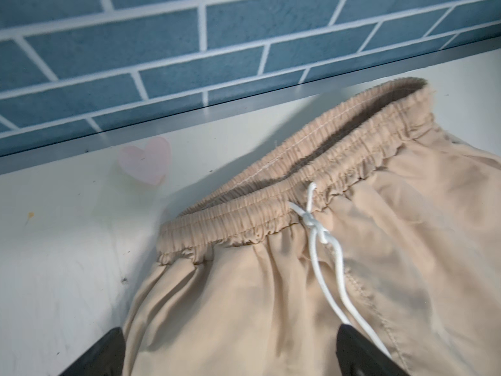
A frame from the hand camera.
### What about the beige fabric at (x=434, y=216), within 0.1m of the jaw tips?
Nope

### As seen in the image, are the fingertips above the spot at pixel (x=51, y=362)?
Yep

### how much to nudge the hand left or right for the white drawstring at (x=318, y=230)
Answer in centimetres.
Right: 8.1cm

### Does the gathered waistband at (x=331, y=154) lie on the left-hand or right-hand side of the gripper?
Right

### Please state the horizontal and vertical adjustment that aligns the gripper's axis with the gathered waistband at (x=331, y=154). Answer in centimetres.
Right: 10.7cm and up: 3.4cm

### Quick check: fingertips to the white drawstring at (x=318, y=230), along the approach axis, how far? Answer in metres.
0.102m

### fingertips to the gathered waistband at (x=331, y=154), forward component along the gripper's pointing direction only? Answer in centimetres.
16.0cm

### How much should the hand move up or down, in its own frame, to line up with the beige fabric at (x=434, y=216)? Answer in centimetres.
Down: 2.3cm

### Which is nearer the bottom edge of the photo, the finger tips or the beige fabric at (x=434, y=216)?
The finger tips

